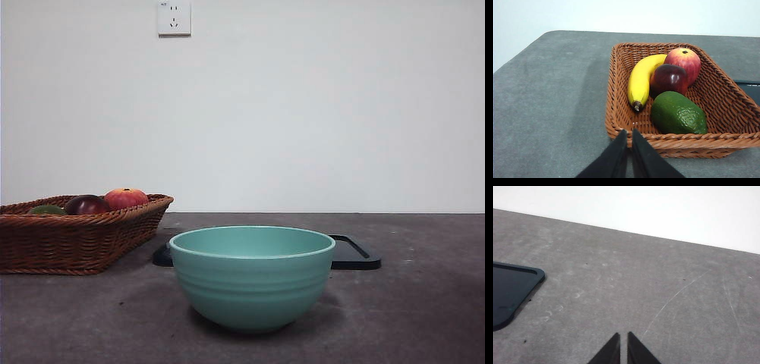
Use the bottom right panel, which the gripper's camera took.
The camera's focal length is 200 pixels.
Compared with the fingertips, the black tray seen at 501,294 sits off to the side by 18.8 cm left.
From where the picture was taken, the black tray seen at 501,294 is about 31.3 cm away.
